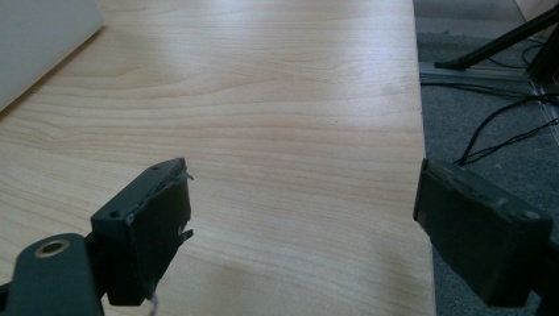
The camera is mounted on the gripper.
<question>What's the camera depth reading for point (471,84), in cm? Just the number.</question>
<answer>115.8</answer>
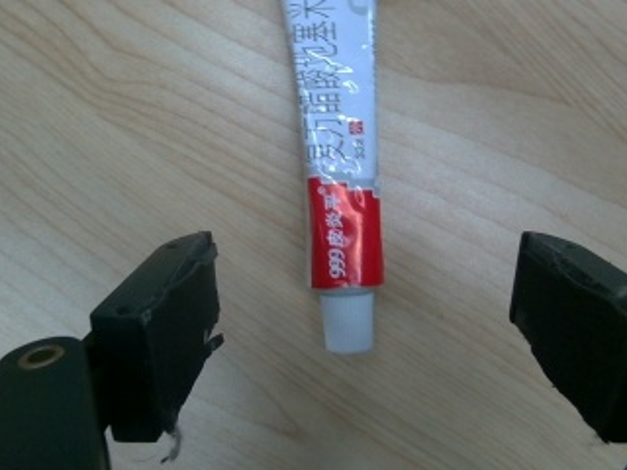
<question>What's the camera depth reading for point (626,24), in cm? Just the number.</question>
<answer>13.2</answer>
